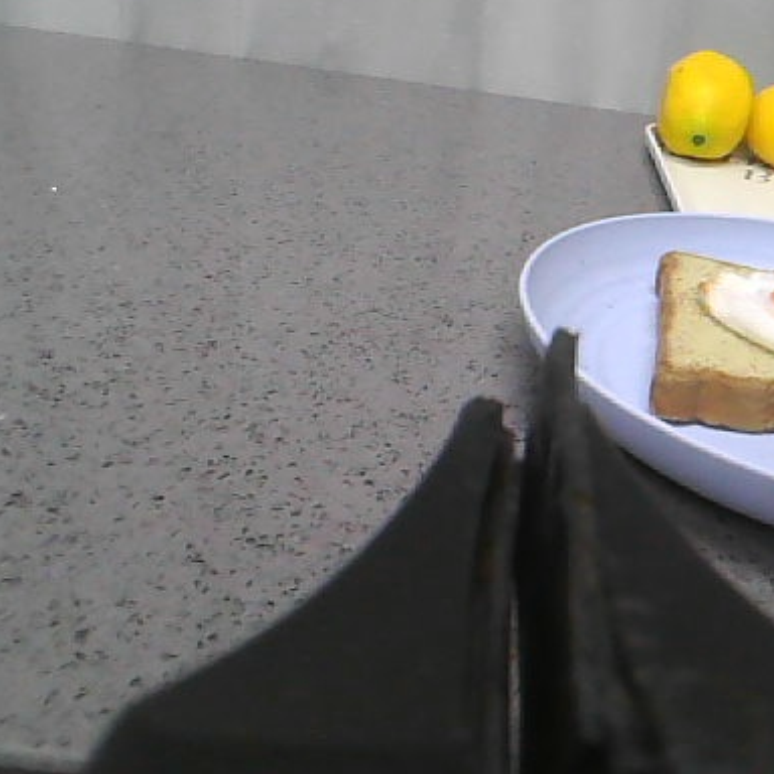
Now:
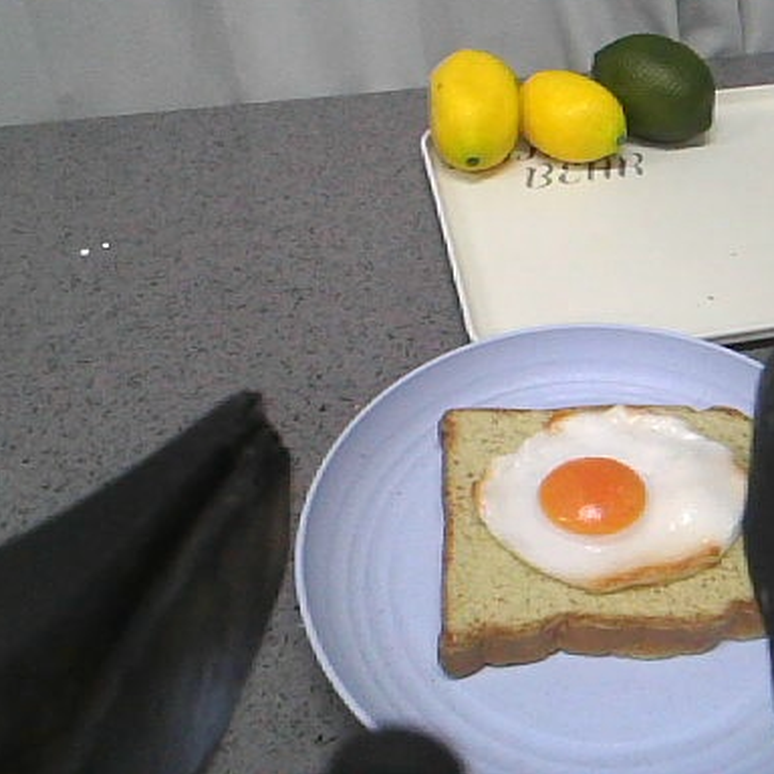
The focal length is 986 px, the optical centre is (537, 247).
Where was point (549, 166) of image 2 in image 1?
[767, 172]
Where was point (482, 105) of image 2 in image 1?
[719, 91]
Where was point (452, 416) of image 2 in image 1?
[675, 255]
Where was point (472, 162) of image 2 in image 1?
[697, 140]
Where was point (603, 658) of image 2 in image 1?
out of view
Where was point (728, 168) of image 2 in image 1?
out of view
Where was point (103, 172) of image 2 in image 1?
[349, 99]
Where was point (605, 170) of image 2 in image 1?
out of view
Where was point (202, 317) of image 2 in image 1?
[426, 184]
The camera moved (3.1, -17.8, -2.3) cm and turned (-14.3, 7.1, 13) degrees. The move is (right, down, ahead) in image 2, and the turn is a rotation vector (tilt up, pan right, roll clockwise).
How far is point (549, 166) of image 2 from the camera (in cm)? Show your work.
In image 1: (767, 172)
Lens distortion: small
Corrected for the turn = (767, 172) rotated by (14.3, -7.1, -13) degrees = (599, -119)
Shift in y = -119 - 166 = -285 px
Pixels from centre = -119 - 247 = -366 px
Depth = (focal length · move down - pixels from centre · move ahead) / shift = (986 · (-17.8) - (-366) · (-2.3)) / (-285) = (-17550.8 - 841.8) / (-285) = -18392.6 / (-285) = 64.5 cm
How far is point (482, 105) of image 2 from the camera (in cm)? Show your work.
In image 1: (719, 91)
Lens distortion: small
Corrected for the turn = (719, 91) rotated by (14.3, -7.1, -13) degrees = (533, -198)
Shift in y = -198 - 105 = -303 px
Pixels from centre = -198 - 247 = -445 px
Depth = (focal length · move down - pixels from centre · move ahead) / shift = (986 · (-17.8) - (-445) · (-2.3)) / (-303) = (-17550.8 - 1023.5) / (-303) = -18574.3 / (-303) = 61.3 cm
